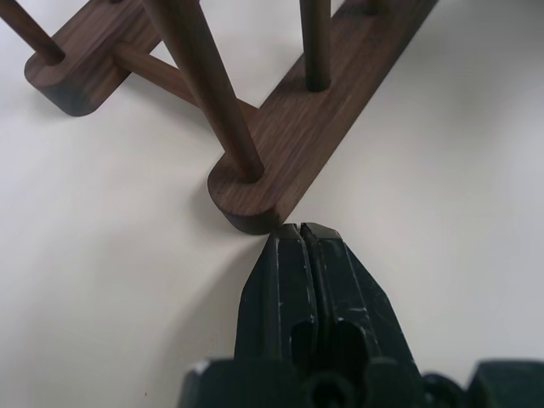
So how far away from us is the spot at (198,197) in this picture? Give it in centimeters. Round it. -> 12 cm
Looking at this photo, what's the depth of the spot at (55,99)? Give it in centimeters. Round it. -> 15 cm
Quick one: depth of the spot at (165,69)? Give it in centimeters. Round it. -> 14 cm
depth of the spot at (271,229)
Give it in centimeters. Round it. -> 11 cm
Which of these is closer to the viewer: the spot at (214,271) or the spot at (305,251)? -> the spot at (305,251)
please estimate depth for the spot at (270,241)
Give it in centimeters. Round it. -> 9 cm
